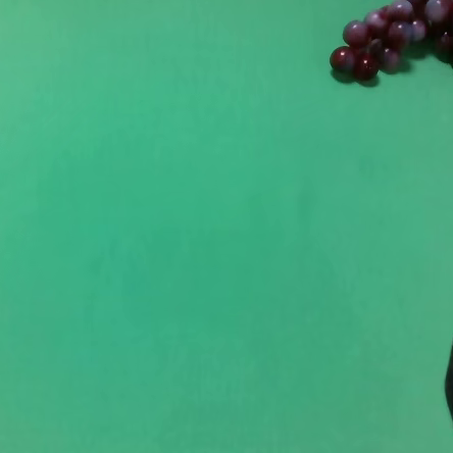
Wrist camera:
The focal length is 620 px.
offset fingertips→the grapes at x=412, y=23, gripper frame, all three axes
Use a full sentence.
My fingers reach the grapes at x=412, y=23 once I move 176 mm right, 24 mm up and 367 mm forward.
